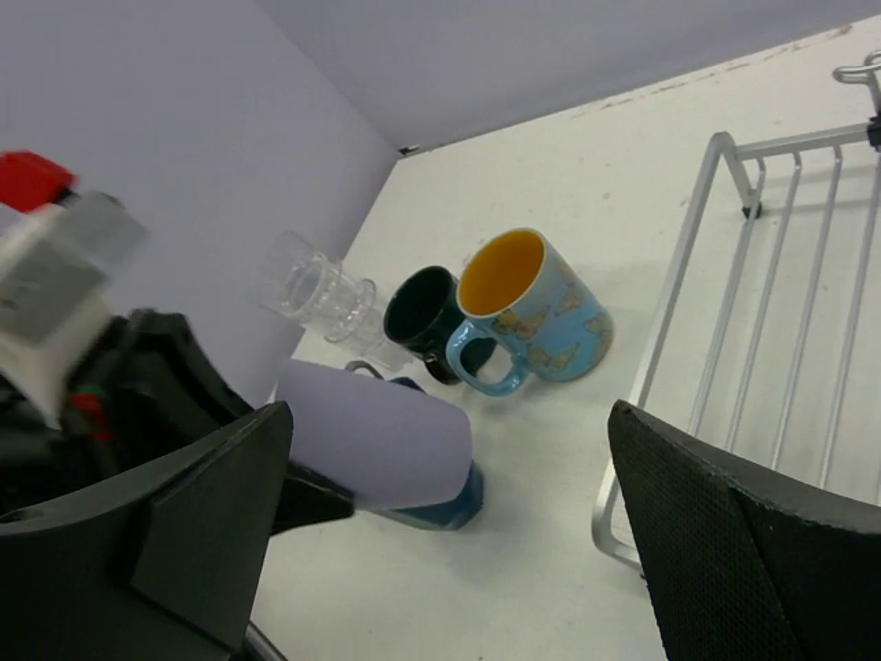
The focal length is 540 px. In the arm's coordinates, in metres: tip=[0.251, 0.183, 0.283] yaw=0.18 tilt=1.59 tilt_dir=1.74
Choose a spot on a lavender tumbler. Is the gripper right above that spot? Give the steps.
Lavender tumbler: at (393, 444)
Going straight down, the gripper lands at: (743, 612)
Error right in the picture ≈ -0.093 m
Error up in the picture ≈ 0.054 m
Picture right, in the arm's axes = (cos(yaw), sin(yaw)) = (cos(0.18), sin(0.18)) = (0.984, 0.179)
Picture up, in the arm's axes = (-sin(yaw), cos(yaw)) = (-0.179, 0.984)
Move = error right × picture right + error up × picture up = -0.093 × (0.984, 0.179) + 0.054 × (-0.179, 0.984) = (-0.101, 0.036) m
Target = tip + move = (0.251, 0.183) + (-0.101, 0.036) = (0.150, 0.219) m
Distance to move = √((-0.101)² + 0.036²) = 0.107 m
Lined up (within 0.02 m)? 0.107 ≥ 0.02, so no
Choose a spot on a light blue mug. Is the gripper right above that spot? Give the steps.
Light blue mug: at (565, 343)
Going straight down, the gripper lands at: (743, 612)
Error right in the picture ≈ -0.055 m
Error up in the picture ≈ 0.196 m
Picture right, in the arm's axes = (cos(yaw), sin(yaw)) = (cos(0.18), sin(0.18)) = (0.984, 0.179)
Picture up, in the arm's axes = (-sin(yaw), cos(yaw)) = (-0.179, 0.984)
Move = error right × picture right + error up × picture up = -0.055 × (0.984, 0.179) + 0.196 × (-0.179, 0.984) = (-0.089, 0.183) m
Target = tip + move = (0.251, 0.183) + (-0.089, 0.183) = (0.162, 0.366) m
Distance to move = √((-0.089)² + 0.183²) = 0.203 m
Lined up (within 0.02 m)? 0.203 ≥ 0.02, so no
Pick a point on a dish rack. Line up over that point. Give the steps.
Dish rack: at (778, 386)
Going straight down, the gripper lands at: (743, 612)
Error right in the picture ≈ 0.068 m
Error up in the picture ≈ 0.128 m
Picture right, in the arm's axes = (cos(yaw), sin(yaw)) = (cos(0.18), sin(0.18)) = (0.984, 0.179)
Picture up, in the arm's axes = (-sin(yaw), cos(yaw)) = (-0.179, 0.984)
Move = error right × picture right + error up × picture up = 0.068 × (0.984, 0.179) + 0.128 × (-0.179, 0.984) = (0.044, 0.138) m
Target = tip + move = (0.251, 0.183) + (0.044, 0.138) = (0.295, 0.321) m
Distance to move = √(0.044² + 0.138²) = 0.145 m
Lined up already (within 0.02 m)? 0.145 ≥ 0.02, so no
